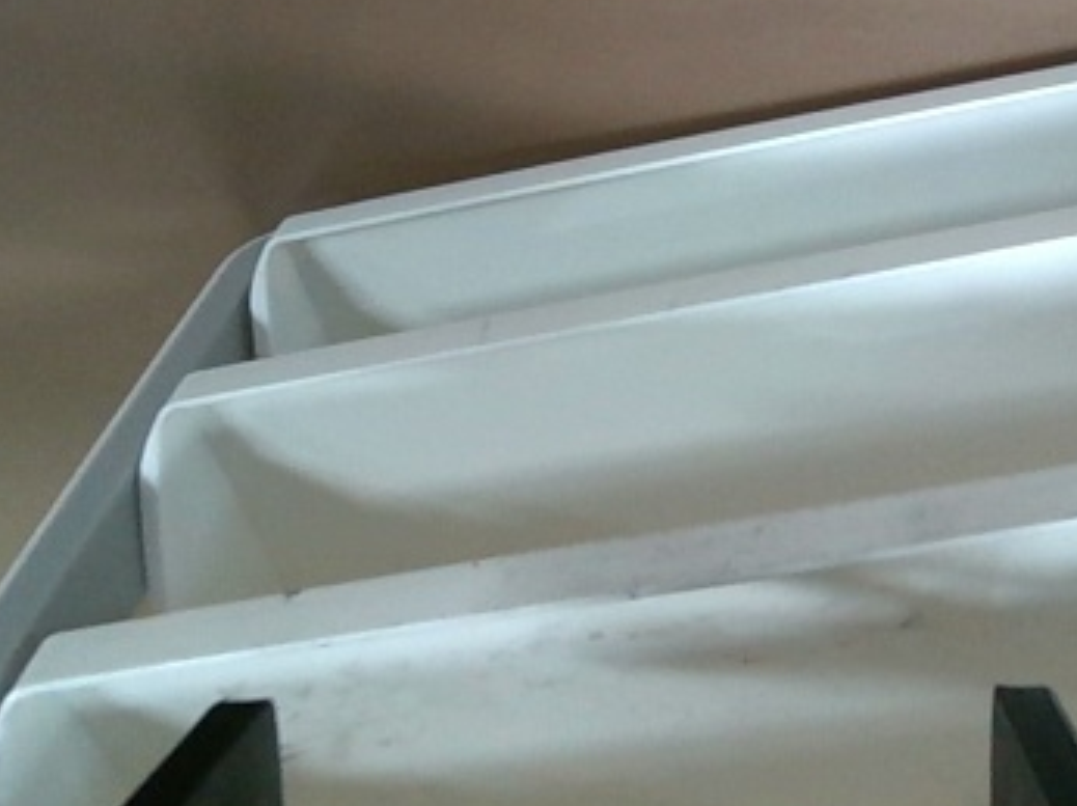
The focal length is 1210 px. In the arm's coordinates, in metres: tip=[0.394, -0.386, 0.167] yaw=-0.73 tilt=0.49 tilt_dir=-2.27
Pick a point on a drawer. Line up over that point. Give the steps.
Drawer: pixel (835, 670)
Going straight down, the gripper lands at: (646, 625)
Offset right in the image ≈ 0.028 m
Offset up in the image ≈ -0.010 m
Image right, in the arm's axes = (cos(yaw), sin(yaw)) = (cos(-0.73), sin(-0.73)) = (0.745, -0.667)
Image up, in the arm's axes = (-sin(yaw), cos(yaw)) = (0.667, 0.745)
Move = offset right × image right + offset up × image up = 0.028 × (0.745, -0.667) + (-0.010) × (0.667, 0.745) = (0.014, -0.026) m
Goal = tip + move = (0.394, -0.386) + (0.014, -0.026) = (0.408, -0.412) m
Distance to move = √(0.014² + (-0.026)²) = 0.030 m
Already lined up (within 0.02 m)? 0.030 ≥ 0.02, so no
